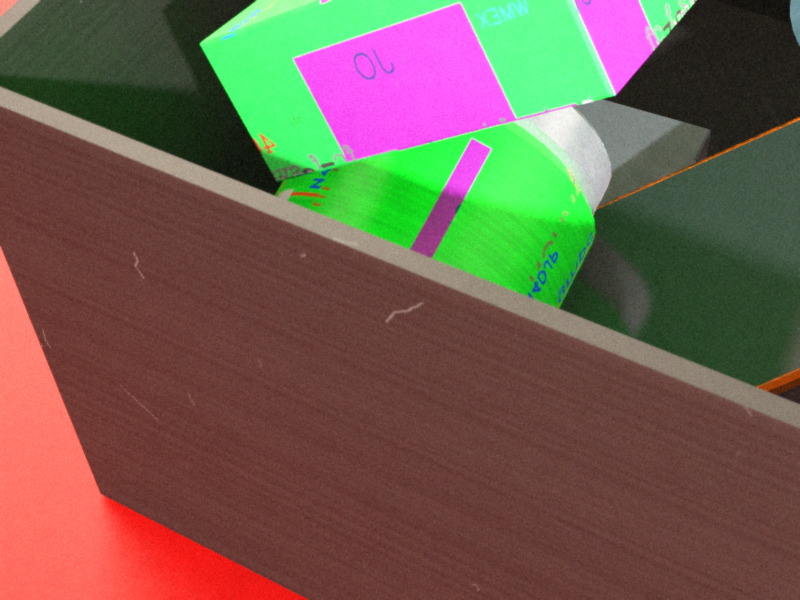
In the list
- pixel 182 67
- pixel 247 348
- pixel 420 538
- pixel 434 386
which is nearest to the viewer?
pixel 434 386

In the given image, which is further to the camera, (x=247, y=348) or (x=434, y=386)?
(x=247, y=348)

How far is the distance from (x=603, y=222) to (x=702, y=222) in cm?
3.0

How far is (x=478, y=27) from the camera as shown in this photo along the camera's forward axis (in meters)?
0.281

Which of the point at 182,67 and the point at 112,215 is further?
the point at 182,67

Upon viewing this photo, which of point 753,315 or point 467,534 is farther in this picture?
point 753,315

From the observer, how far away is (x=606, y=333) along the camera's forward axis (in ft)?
0.841

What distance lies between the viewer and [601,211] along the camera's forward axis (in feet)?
1.438

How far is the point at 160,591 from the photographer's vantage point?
42.0 centimetres

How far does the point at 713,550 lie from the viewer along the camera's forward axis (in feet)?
0.929

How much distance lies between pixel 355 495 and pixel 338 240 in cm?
9.5

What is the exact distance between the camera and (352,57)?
0.990ft

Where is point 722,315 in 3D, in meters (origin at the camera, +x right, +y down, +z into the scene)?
(0.092, 0.004, 0.412)

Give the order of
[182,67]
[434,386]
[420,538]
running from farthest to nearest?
[182,67]
[420,538]
[434,386]

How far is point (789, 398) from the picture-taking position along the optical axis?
446mm

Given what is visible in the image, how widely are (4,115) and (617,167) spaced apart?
0.722 feet

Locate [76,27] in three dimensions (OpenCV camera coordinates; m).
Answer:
(-0.076, -0.064, 0.338)

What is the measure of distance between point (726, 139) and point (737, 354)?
13.6 centimetres

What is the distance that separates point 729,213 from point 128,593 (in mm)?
209

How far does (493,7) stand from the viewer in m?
0.277

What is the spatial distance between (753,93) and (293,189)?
0.742ft

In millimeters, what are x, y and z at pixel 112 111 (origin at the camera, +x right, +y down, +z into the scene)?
(-73, -48, 364)

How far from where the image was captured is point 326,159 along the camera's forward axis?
32.3 centimetres
